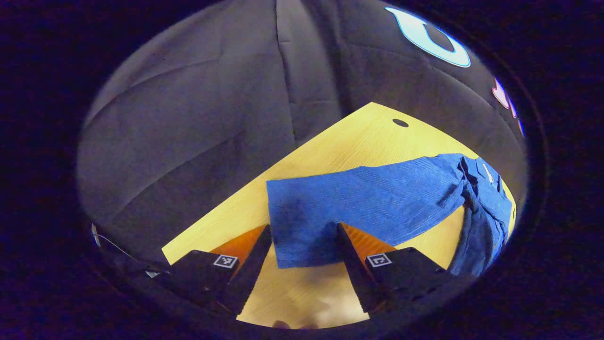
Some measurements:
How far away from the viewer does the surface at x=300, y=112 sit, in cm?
58
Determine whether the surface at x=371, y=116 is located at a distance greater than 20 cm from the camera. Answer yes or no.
Yes.
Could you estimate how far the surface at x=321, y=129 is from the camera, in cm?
67
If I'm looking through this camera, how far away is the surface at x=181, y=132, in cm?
34
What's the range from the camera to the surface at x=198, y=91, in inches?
12
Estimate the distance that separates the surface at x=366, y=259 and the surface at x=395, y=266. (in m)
0.02
